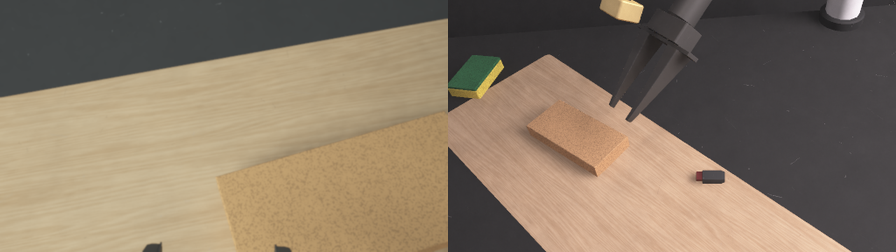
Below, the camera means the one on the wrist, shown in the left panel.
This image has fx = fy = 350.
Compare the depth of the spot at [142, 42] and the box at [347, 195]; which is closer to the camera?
The box at [347, 195] is closest.
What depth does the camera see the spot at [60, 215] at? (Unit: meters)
Estimated at 0.247 meters.
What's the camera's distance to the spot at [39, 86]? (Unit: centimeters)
That's 31.9 centimeters.
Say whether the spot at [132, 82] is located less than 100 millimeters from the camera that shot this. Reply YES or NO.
NO
